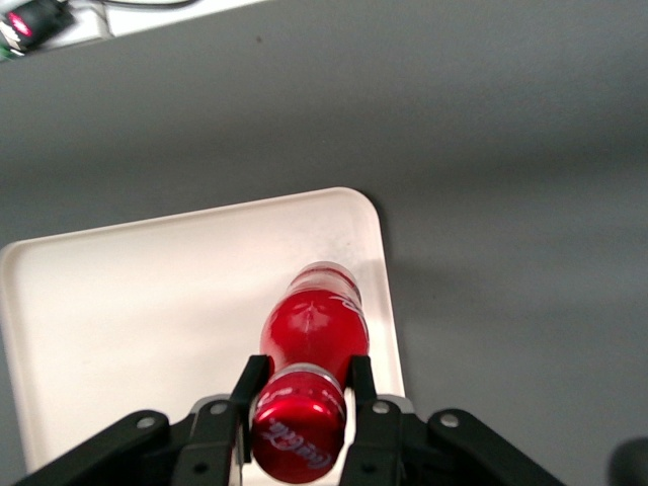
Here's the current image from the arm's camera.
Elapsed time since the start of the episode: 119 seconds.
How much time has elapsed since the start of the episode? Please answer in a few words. 119 seconds
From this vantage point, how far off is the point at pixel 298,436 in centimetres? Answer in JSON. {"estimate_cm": 11}
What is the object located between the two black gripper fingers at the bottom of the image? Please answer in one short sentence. It is a red Coca-Cola bottle.
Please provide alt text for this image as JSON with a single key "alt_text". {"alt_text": "A black robotic gripper around a red Coca-Cola bottle, with a pale tray on a grey surface behind it."}
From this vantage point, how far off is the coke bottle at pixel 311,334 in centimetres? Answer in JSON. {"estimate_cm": 15}
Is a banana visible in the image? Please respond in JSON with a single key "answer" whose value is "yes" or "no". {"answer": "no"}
